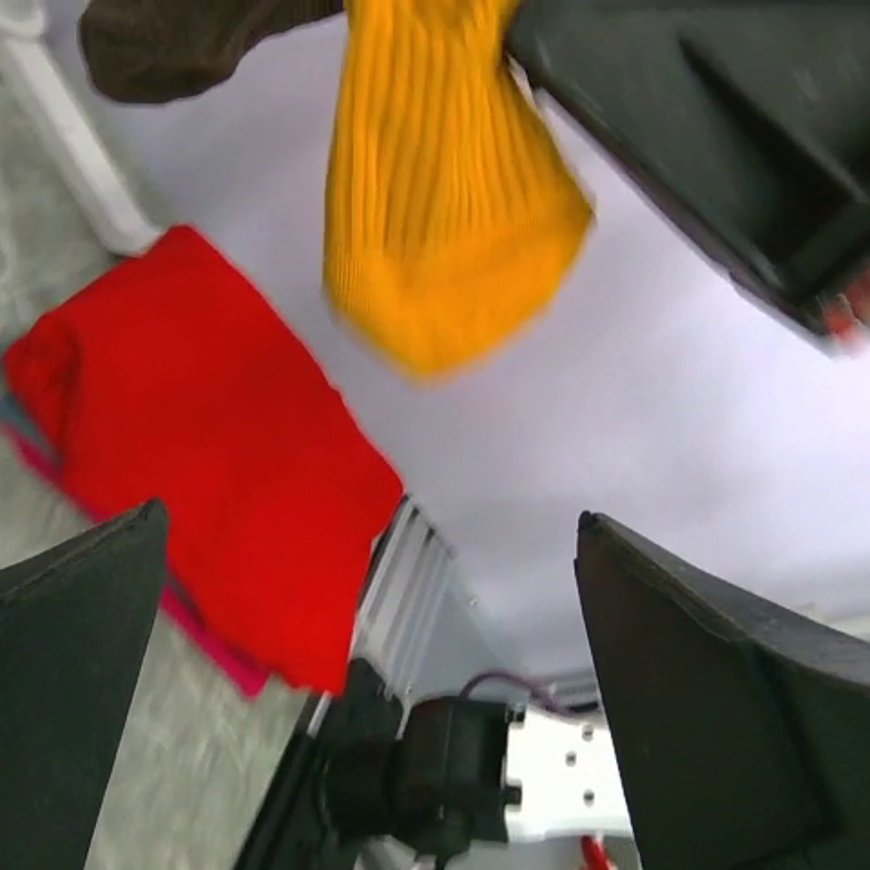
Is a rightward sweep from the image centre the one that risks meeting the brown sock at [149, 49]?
no
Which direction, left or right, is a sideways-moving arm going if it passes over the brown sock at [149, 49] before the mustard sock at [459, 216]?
right
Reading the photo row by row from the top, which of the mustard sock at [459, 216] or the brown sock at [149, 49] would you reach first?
the brown sock
